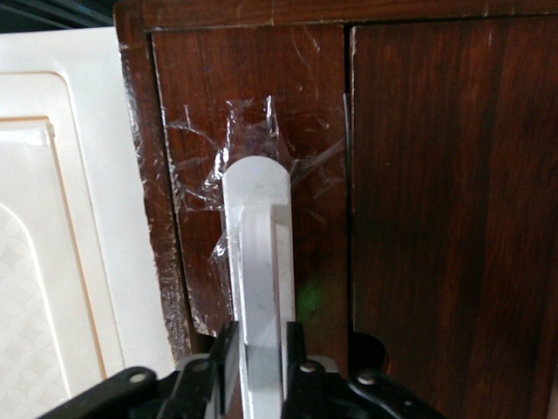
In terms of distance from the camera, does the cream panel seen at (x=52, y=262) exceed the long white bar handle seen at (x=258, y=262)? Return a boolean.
true
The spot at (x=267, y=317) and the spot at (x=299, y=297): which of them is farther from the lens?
Probably the spot at (x=299, y=297).
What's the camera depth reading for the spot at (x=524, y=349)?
Somewhere near 18.5cm.
